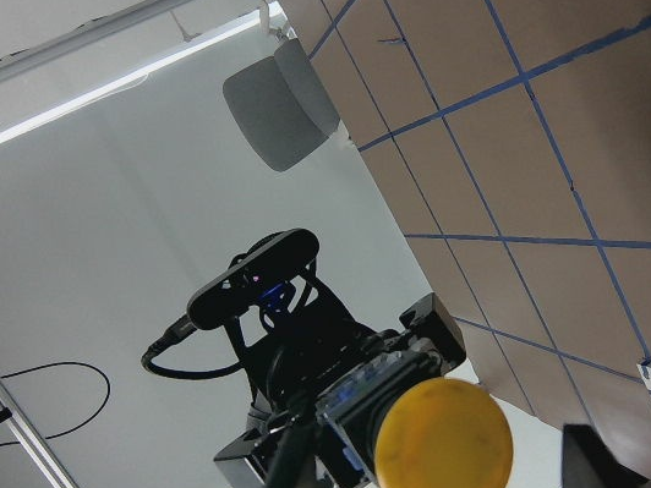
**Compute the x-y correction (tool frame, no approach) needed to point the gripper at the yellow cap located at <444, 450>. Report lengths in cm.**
right by 0.2 cm / up by 0.2 cm

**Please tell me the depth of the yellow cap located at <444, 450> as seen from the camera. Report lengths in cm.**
15.8 cm

